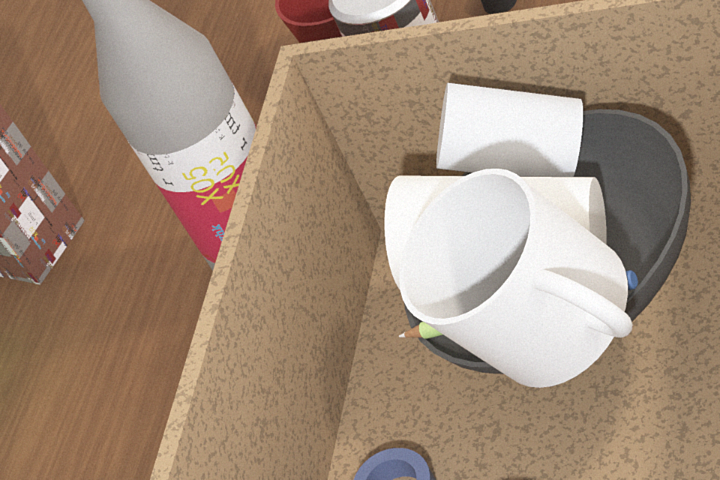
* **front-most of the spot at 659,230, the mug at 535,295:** the mug at 535,295
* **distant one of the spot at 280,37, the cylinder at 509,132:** the spot at 280,37
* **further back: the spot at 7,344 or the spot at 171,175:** the spot at 7,344
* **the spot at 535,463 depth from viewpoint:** 85 cm
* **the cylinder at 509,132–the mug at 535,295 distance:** 16 cm
